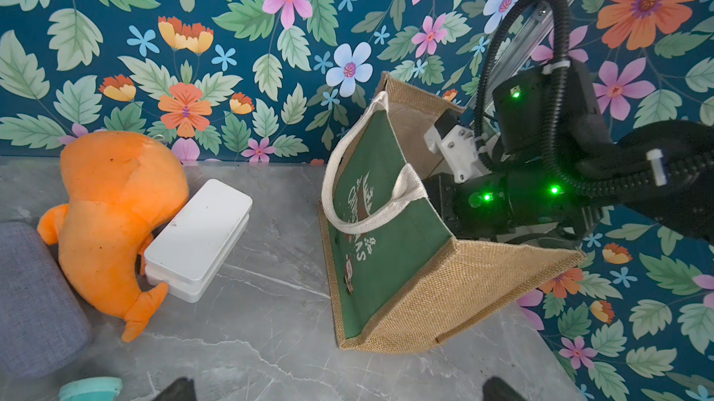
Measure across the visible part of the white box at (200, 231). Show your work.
Actual size ≈ 13.8 cm
Edge pixels: (167, 283), (230, 186)
Size in pixels = √((230 - 167)² + (283 - 186)²) = 116 px
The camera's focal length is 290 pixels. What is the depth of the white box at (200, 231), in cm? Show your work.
Depth = focal length × actual size / size in pixels = 290 × 13.8 / 116 = 34.5 cm
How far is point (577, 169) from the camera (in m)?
0.213
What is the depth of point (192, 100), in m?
0.422
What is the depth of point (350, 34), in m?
0.437
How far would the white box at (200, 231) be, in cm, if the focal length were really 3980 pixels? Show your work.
Depth = focal length × actual size / size in pixels = 3980 × 13.8 / 116 = 473.5 cm
